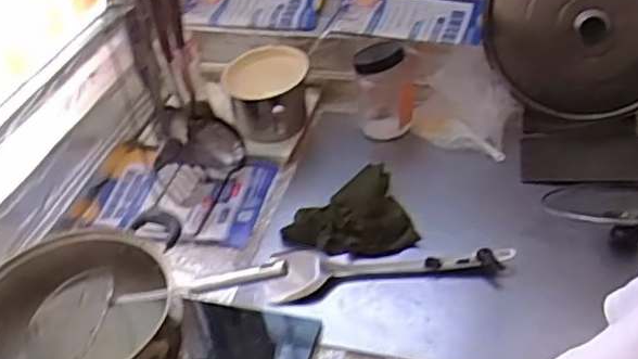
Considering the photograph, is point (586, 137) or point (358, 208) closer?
point (358, 208)

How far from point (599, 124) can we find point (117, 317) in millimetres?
822

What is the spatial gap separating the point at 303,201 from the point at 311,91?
11.40 inches

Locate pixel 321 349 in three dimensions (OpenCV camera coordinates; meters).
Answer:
(0.004, 0.216, 0.907)

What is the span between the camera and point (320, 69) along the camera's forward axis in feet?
4.283

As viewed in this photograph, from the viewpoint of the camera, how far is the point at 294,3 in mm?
1340

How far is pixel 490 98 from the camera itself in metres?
1.178

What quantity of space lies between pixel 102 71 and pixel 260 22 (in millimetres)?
306

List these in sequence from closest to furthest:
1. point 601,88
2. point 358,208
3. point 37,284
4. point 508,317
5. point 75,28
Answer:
1. point 37,284
2. point 508,317
3. point 358,208
4. point 601,88
5. point 75,28

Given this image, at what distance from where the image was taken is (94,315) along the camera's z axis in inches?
31.84

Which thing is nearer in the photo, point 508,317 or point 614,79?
point 508,317

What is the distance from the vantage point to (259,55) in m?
1.260

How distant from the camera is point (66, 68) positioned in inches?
49.90

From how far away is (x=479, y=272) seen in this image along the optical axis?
977 millimetres

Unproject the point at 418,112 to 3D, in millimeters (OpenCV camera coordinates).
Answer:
(177, -120, 1267)

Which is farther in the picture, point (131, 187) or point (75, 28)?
point (75, 28)

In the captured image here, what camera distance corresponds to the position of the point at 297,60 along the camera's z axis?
4.150 feet

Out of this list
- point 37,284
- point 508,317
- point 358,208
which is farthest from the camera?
point 358,208

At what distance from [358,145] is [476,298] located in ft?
1.245

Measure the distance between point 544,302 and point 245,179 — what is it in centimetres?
51.4

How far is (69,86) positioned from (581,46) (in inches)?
33.09

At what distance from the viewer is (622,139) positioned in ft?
3.776

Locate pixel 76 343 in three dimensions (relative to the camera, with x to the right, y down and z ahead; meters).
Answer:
(-0.271, 0.183, 0.803)
